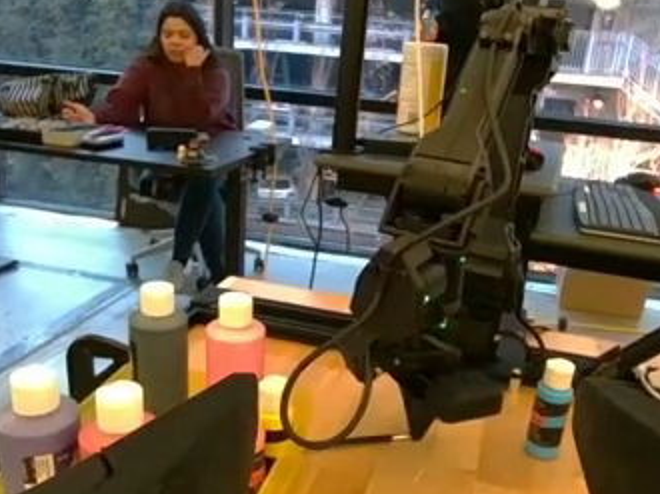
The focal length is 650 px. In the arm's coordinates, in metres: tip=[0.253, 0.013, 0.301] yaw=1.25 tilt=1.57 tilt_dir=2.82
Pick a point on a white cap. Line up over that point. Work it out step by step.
White cap: at (35, 383)
Spot straight below the gripper: below the image
Offset right in the image ≈ -0.189 m
Offset up in the image ≈ 0.250 m
Image right, in the arm's axes = (cos(yaw), sin(yaw)) = (cos(1.25), sin(1.25)) = (0.315, 0.949)
Image up, in the arm's axes = (-sin(yaw), cos(yaw)) = (-0.949, 0.315)
Move = offset right × image right + offset up × image up = -0.189 × (0.315, 0.949) + 0.250 × (-0.949, 0.315) = (-0.297, -0.101) m
Target = tip + move = (0.253, 0.013) + (-0.297, -0.101) = (-0.044, -0.088) m
Length of the move = √((-0.297)² + (-0.101)²) = 0.314 m
Already lined up (within 0.02 m)? 0.314 ≥ 0.02, so no
